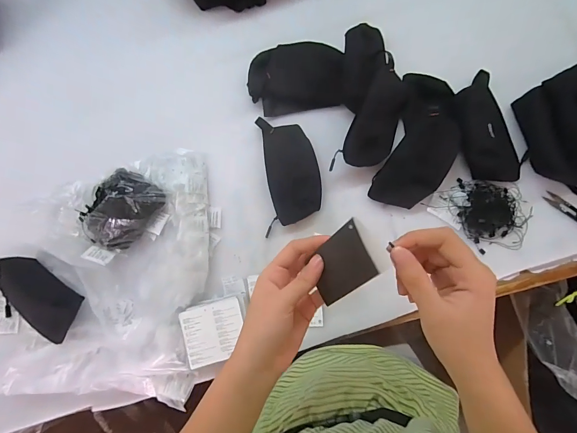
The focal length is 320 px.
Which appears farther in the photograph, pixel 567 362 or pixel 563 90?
pixel 567 362

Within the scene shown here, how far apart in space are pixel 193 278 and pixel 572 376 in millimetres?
769

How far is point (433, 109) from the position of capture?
1.927 feet

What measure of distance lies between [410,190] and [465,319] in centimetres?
37.3

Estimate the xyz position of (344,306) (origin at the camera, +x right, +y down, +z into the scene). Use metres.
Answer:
(0.100, 0.160, 0.575)

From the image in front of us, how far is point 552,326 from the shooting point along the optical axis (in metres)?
0.68

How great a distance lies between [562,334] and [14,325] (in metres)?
1.09

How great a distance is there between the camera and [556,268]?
1.877ft

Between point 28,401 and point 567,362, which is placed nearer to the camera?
point 28,401

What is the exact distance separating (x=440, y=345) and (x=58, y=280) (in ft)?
2.03

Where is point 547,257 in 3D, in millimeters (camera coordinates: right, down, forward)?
(470, 75, 586)

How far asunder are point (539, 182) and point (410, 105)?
0.27 m

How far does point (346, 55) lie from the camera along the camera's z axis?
0.60m

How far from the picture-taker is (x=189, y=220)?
58.7cm

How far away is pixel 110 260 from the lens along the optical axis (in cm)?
57.4

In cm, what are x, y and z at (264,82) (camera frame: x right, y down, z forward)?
(-4.6, -25.9, 62.4)

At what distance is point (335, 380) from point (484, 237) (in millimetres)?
376

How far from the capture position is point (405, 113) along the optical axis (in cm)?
61.7

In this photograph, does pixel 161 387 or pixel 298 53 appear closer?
pixel 161 387

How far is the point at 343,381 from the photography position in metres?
0.43

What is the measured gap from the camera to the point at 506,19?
0.69 meters
